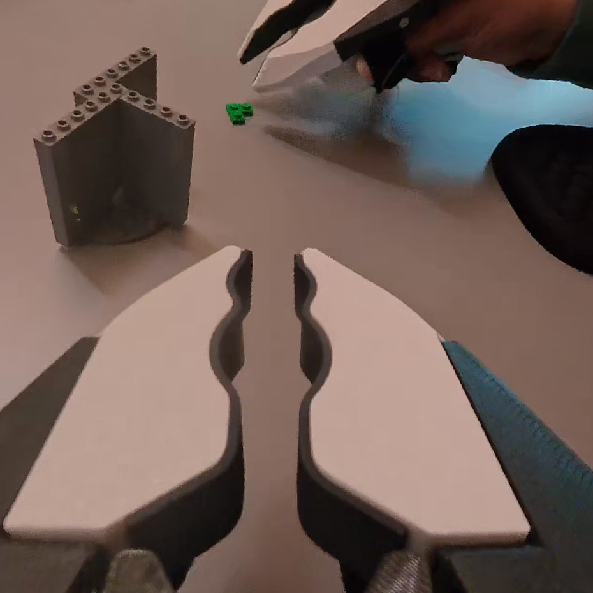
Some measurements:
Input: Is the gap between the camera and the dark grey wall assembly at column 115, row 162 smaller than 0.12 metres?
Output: no
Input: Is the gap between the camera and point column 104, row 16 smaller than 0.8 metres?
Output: yes
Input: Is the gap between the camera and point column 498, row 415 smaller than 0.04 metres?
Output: no
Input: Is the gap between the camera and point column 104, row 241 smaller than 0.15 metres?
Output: no
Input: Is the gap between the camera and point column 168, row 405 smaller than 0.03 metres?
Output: no
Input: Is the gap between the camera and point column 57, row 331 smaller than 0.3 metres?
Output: yes
